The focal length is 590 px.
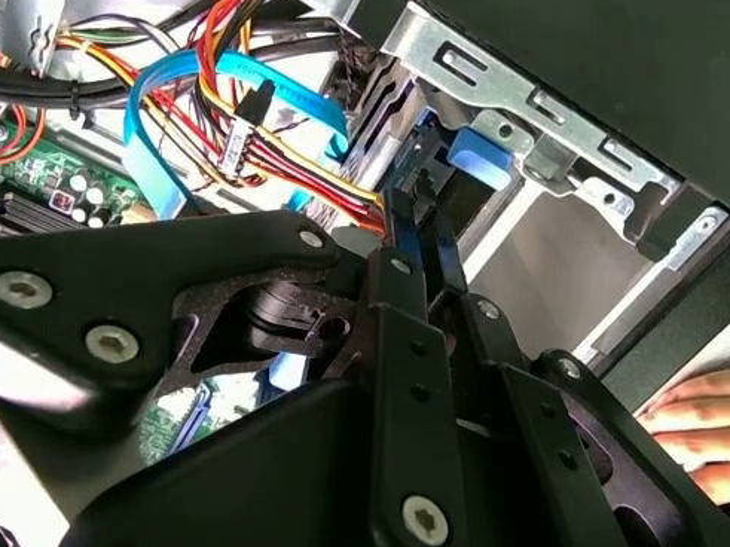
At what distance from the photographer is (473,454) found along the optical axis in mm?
88

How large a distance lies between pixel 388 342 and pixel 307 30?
0.534 ft

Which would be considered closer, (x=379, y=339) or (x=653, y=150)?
(x=379, y=339)

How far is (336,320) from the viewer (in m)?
0.12

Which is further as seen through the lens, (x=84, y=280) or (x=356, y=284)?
(x=356, y=284)

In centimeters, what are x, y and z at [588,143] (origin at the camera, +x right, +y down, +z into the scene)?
(5.4, -3.1, 14.0)

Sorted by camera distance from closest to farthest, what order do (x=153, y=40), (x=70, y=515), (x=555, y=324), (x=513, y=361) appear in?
(x=70, y=515), (x=513, y=361), (x=555, y=324), (x=153, y=40)

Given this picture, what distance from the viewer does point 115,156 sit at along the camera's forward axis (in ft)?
1.00

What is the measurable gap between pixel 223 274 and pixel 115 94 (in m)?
0.19

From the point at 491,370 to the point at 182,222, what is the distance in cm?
5.9

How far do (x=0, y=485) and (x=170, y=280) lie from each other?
1.26 inches

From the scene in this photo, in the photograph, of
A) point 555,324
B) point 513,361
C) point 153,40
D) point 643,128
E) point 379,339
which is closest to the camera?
point 379,339

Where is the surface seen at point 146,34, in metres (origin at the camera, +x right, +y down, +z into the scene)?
(-0.099, -0.108, 0.266)

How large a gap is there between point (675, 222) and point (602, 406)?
2.53 inches

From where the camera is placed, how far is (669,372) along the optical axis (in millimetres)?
169

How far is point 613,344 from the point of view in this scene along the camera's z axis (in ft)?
0.56

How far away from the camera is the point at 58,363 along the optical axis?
0.211ft

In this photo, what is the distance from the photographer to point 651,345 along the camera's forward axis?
165 mm

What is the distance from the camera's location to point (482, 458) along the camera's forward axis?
88 millimetres

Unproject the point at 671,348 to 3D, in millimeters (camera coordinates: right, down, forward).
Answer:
(87, 21, 165)

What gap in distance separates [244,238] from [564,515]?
65 millimetres

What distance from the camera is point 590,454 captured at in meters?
0.11
